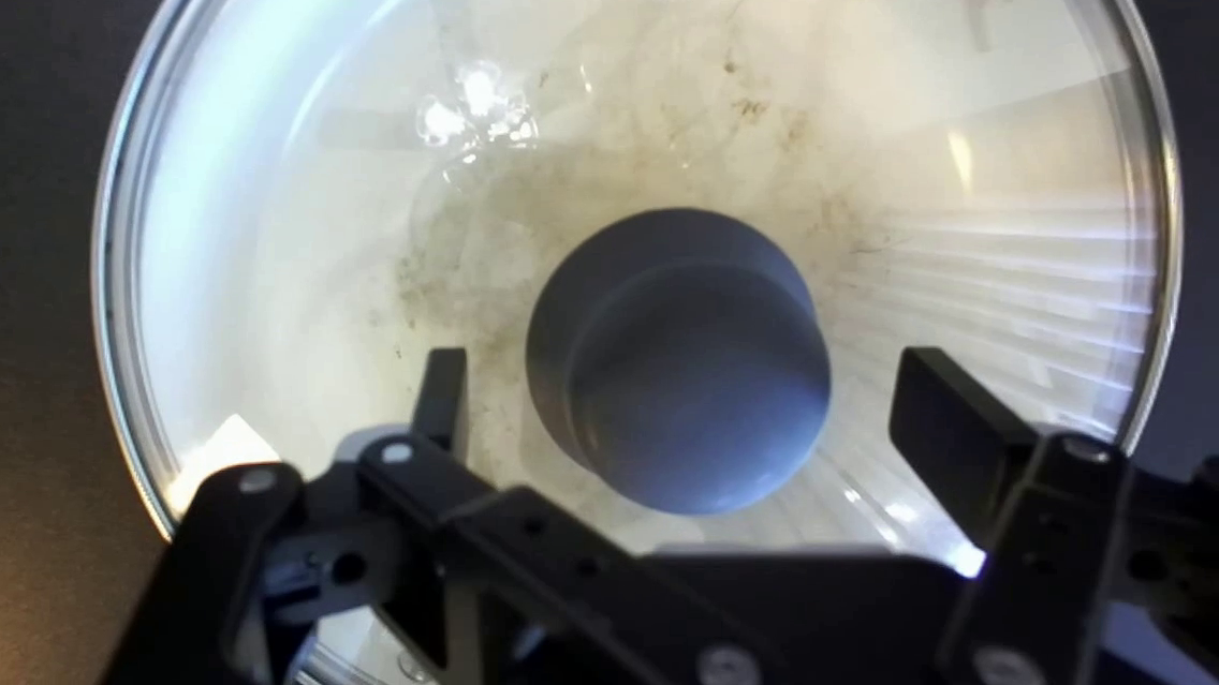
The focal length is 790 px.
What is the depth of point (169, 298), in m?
0.204
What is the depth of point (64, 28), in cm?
25.4
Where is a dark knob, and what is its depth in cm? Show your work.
Pixel: (700, 387)
Opposite edges: (558, 267), (809, 450)
Size in the image = √((809 - 558)² + (450 - 267)²) = 311 px
Physical size ≈ 6.3 cm
Distance = focal length × physical size / size in the image = 790 × 6.3 / 311 = 16.0 cm
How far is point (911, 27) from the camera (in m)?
0.239
